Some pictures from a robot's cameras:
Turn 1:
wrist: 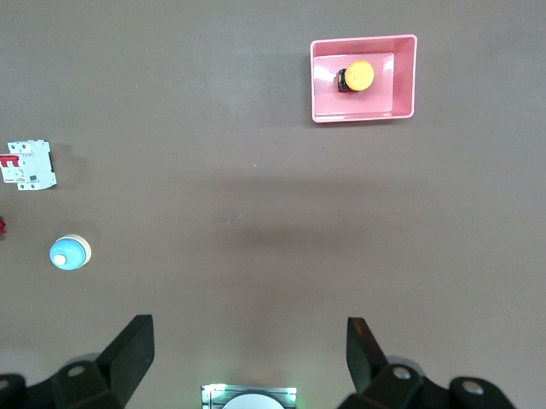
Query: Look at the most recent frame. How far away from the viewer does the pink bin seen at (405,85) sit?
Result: 48.0cm.
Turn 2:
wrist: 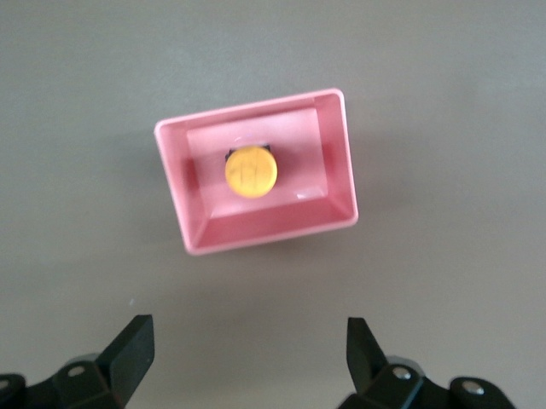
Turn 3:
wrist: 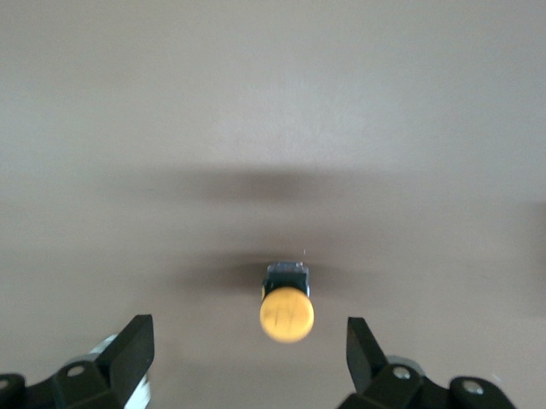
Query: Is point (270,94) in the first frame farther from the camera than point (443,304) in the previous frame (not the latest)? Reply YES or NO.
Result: YES.
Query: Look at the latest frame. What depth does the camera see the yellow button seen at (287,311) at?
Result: 23.1cm.
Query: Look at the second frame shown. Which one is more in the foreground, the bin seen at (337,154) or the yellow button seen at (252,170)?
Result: The yellow button.
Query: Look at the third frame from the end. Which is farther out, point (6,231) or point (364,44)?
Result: Point (6,231).
